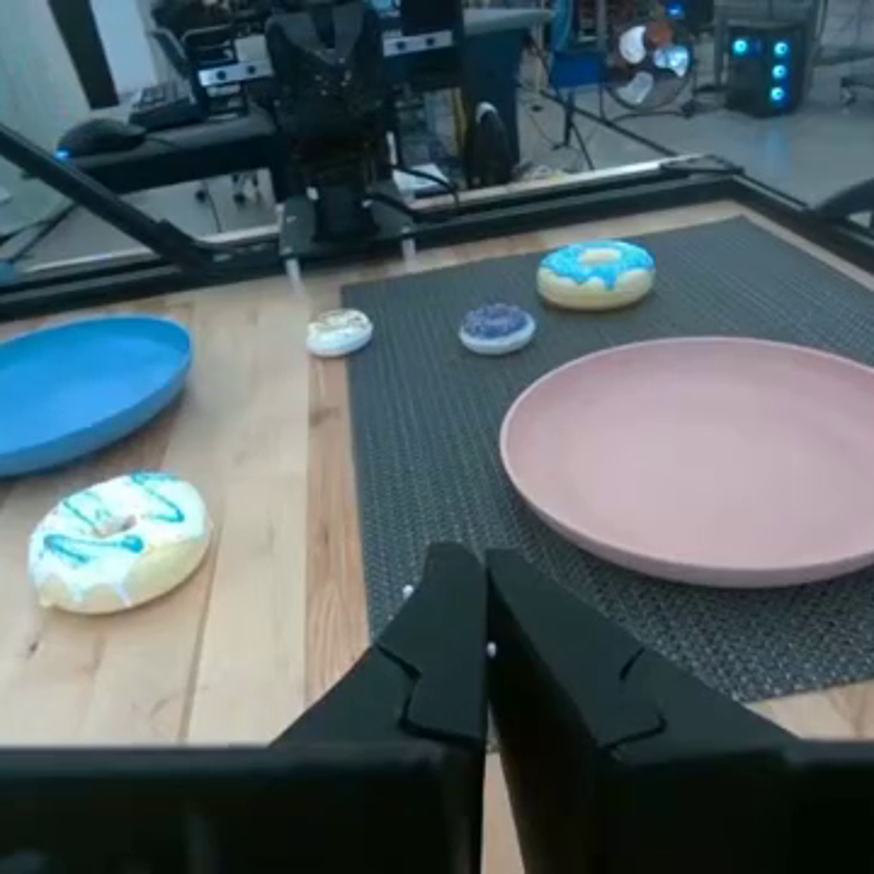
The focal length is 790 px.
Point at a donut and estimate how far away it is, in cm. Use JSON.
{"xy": [120, 542], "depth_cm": 34.9}
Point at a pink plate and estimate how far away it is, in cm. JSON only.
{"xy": [734, 462], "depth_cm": 37.8}
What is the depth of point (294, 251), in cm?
71.8
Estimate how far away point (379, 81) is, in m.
0.530
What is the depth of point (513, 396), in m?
0.476
